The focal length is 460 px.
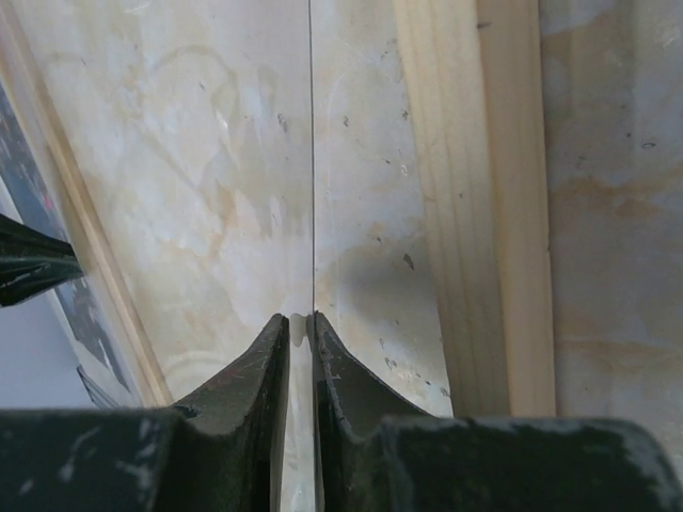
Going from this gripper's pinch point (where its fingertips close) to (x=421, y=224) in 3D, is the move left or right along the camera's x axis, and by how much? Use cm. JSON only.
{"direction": "right", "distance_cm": 3.4}

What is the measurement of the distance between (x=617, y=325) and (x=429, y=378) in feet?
0.19

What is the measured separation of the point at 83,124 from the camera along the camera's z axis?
0.863ft

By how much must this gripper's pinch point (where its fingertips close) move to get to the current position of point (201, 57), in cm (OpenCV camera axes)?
(-3.4, -9.0, 0.7)

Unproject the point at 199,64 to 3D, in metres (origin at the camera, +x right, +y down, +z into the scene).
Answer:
(-0.050, -0.067, 0.158)

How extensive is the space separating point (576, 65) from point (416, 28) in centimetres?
3.1

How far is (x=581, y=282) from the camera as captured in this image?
0.10 metres

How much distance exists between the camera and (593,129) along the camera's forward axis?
8.3 cm

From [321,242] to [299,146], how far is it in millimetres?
31

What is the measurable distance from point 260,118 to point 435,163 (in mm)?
86

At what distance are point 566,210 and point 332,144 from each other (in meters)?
0.06

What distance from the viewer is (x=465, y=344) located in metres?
0.09

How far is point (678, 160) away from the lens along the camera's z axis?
77mm

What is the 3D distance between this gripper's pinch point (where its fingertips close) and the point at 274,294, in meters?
0.04

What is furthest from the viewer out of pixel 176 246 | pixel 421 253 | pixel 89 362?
pixel 89 362

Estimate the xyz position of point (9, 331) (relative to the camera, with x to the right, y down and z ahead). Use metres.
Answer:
(-0.558, 0.126, 0.731)

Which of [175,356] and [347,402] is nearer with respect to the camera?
[347,402]

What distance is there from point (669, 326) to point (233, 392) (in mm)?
81

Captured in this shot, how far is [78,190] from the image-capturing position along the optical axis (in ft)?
1.01

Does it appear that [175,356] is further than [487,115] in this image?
Yes

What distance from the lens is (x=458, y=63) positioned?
0.07 m

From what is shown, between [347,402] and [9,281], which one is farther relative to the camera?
[9,281]

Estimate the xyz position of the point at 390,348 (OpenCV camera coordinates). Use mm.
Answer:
(15, 29, 148)

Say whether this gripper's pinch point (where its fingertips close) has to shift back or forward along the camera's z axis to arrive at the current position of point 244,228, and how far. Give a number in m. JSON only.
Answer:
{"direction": "forward", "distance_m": 0.033}

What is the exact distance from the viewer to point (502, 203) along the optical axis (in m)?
0.07

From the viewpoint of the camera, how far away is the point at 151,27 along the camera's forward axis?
0.557 ft

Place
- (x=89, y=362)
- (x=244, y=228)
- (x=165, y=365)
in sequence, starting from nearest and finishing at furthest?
1. (x=244, y=228)
2. (x=165, y=365)
3. (x=89, y=362)
